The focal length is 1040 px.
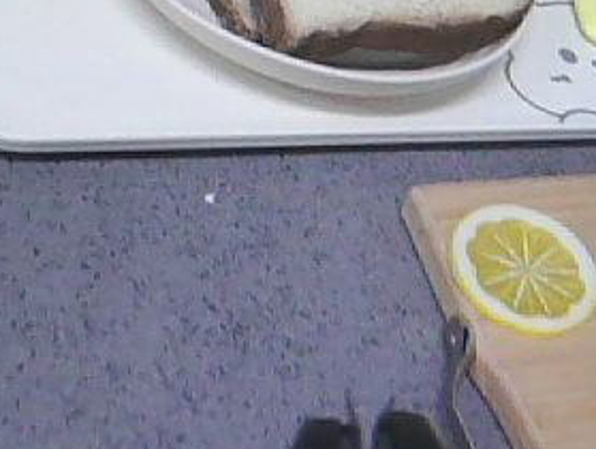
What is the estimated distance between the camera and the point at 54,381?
32.9 centimetres

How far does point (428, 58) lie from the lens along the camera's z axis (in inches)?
17.29

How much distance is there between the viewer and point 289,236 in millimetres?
388

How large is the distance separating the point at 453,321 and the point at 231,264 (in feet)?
0.266

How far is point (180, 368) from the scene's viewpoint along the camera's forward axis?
341mm

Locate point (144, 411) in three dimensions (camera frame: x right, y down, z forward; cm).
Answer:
(-4.8, 5.8, 32.8)

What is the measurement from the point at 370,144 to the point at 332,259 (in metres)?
0.066

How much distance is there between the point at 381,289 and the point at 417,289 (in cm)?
1.4

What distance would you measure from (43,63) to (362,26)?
0.124 m

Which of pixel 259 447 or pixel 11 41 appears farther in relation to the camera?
pixel 11 41

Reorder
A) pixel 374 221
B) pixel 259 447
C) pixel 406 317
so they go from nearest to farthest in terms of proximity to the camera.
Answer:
pixel 259 447 < pixel 406 317 < pixel 374 221

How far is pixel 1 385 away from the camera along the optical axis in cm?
32.4

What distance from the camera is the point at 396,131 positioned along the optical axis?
41.7 cm

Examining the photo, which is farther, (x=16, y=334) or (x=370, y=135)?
(x=370, y=135)

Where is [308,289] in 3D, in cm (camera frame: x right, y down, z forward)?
(0.4, 2.3, 37.4)

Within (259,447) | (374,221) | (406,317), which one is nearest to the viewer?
(259,447)

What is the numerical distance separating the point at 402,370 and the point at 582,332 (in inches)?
2.61

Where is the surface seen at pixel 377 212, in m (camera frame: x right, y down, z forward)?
(0.031, -0.005, 0.406)

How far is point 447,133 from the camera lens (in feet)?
1.399

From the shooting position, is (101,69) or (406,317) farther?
(101,69)

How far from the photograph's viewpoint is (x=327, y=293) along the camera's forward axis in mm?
375

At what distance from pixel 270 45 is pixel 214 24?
0.050m

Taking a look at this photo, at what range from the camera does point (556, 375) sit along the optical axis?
35.1cm
